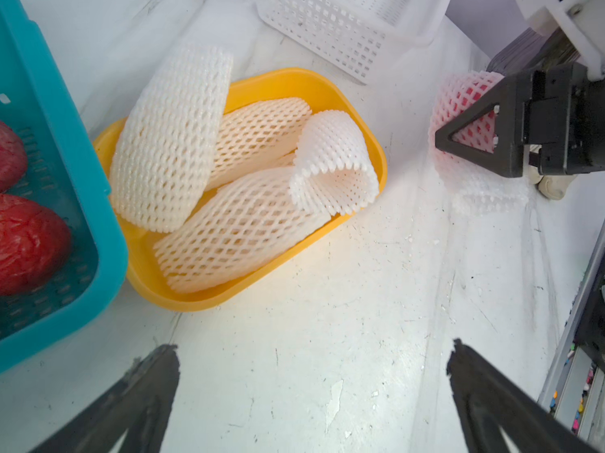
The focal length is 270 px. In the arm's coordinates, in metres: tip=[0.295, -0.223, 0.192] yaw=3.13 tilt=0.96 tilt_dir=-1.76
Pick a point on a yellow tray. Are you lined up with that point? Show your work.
Yellow tray: pixel (288, 83)
Spot straight below the gripper: (271, 356)
Error right in the picture ≈ -0.007 m, ignoring height (the point only appears right of the landing spot because of the viewpoint)
Error up in the picture ≈ 0.250 m
Picture right, in the arm's axes = (cos(yaw), sin(yaw)) = (cos(3.13), sin(3.13)) = (-1.000, 0.012)
Picture up, in the arm's axes = (-sin(yaw), cos(yaw)) = (-0.012, -1.000)
Move = error right × picture right + error up × picture up = -0.007 × (-1.000, 0.012) + 0.250 × (-0.012, -1.000) = (0.004, -0.250) m
New position = tip + move = (0.295, -0.223) + (0.004, -0.250) = (0.299, -0.473) m
Length of the move = √(0.004² + (-0.250)²) = 0.250 m
Lined up (within 0.02 m)? 0.250 ≥ 0.02, so no
